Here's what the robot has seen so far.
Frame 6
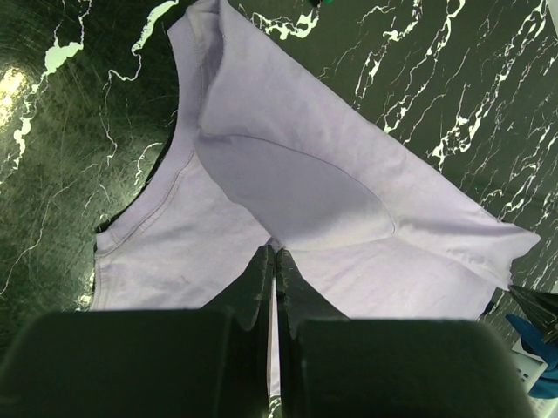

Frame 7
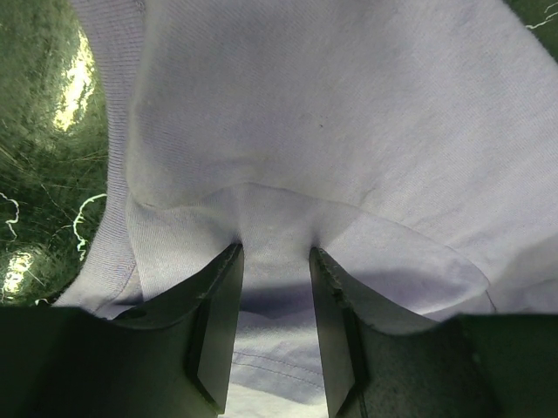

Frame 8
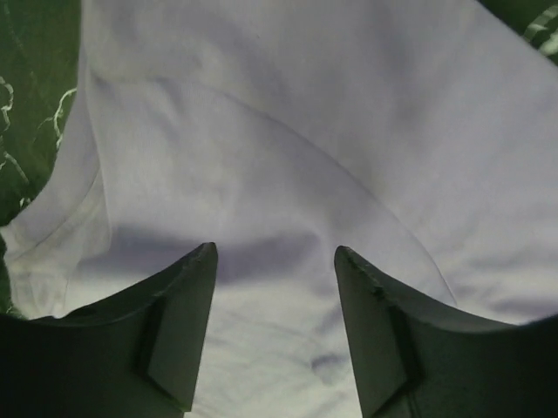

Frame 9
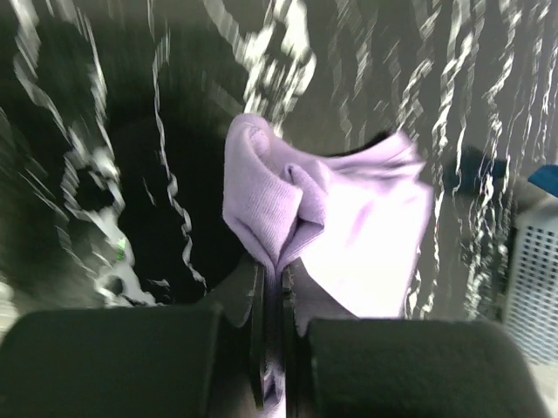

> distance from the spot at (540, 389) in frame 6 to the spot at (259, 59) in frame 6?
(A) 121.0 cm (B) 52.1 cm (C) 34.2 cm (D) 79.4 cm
D
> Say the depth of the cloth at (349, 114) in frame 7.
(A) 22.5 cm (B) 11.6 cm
B
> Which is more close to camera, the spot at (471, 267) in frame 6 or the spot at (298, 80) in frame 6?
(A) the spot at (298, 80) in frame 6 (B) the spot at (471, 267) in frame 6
A
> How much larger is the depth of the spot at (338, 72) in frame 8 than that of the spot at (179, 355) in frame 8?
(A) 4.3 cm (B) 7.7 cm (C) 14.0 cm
A
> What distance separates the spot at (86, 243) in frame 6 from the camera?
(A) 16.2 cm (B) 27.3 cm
B
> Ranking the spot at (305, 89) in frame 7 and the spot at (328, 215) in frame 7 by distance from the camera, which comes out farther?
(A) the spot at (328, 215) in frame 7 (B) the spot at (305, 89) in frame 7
A
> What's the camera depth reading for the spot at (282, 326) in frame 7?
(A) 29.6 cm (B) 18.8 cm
B
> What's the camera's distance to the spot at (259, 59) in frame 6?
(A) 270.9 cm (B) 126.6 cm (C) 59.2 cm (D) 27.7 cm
D
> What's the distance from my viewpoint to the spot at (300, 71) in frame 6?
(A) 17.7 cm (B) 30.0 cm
B
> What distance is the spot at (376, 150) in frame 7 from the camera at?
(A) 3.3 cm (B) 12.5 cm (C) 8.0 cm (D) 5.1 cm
B
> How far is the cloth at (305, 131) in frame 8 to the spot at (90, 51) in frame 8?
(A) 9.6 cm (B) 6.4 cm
A
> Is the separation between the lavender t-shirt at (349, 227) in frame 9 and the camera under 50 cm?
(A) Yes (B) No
A
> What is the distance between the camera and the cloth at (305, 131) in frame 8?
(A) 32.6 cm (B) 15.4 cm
B
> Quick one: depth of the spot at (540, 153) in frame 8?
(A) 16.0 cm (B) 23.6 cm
A
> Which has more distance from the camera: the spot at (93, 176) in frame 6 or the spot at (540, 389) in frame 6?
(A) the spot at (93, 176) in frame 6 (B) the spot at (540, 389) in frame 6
B
